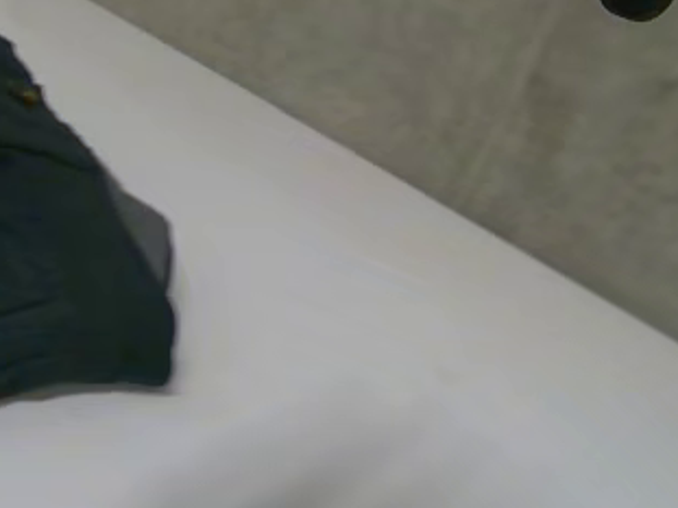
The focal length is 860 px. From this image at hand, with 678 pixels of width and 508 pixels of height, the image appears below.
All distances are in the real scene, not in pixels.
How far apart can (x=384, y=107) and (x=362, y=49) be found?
53mm

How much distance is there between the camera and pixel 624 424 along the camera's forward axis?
458mm

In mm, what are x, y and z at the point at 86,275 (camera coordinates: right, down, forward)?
(-95, 8, 317)

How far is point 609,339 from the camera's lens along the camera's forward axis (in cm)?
57.0

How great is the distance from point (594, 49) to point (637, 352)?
0.214 m

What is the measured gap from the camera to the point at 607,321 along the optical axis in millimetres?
600

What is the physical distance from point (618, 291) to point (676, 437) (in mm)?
181

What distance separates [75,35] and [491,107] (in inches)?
14.47

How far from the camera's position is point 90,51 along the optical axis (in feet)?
2.372

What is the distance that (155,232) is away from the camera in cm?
37.8

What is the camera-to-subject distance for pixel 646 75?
0.603m

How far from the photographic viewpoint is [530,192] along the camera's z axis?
2.158 ft

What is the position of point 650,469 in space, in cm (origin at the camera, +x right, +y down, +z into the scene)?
(14.7, 10.2, 42.3)

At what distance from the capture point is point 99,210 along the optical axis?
0.346 metres

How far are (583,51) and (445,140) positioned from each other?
0.124 m

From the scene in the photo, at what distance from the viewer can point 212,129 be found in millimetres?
668

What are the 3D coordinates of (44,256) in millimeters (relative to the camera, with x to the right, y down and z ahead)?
(-111, 1, 317)
